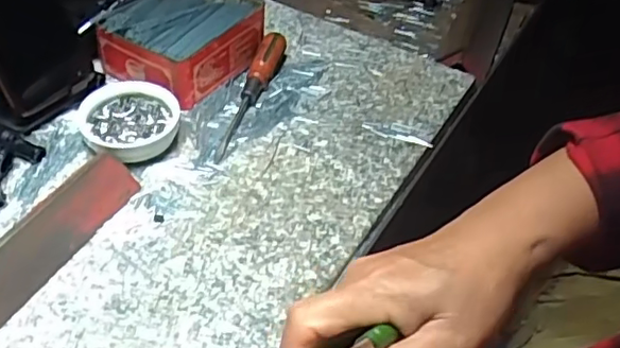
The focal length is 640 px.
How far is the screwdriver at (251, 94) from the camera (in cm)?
52.7
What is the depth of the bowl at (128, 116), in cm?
48.7
